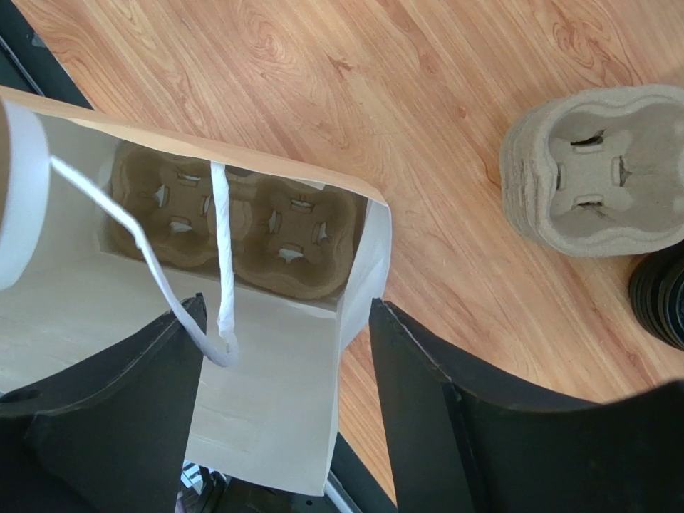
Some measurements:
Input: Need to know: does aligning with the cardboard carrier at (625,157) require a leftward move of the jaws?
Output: Nope
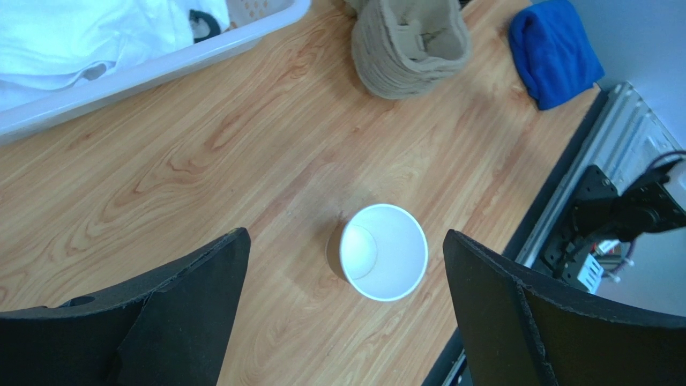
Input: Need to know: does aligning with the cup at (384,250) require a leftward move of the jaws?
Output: Nope
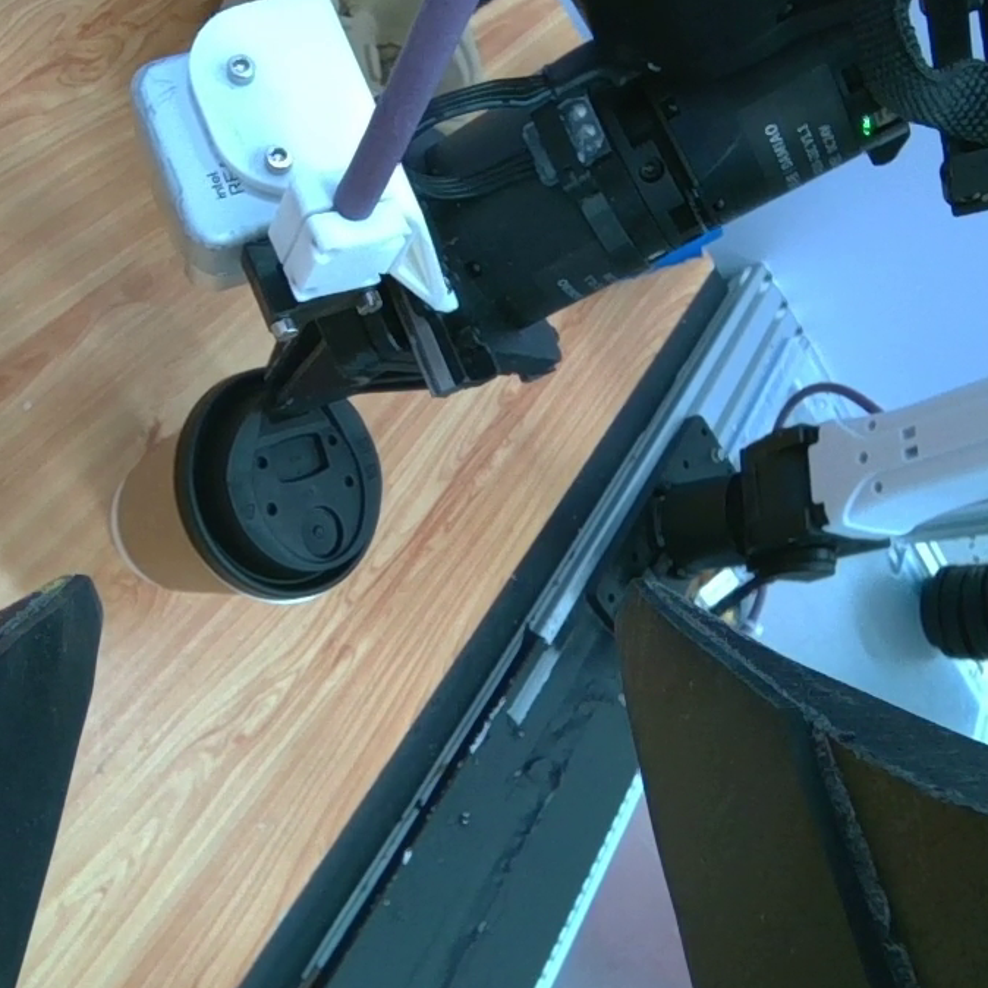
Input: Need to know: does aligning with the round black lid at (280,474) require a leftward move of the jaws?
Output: Yep
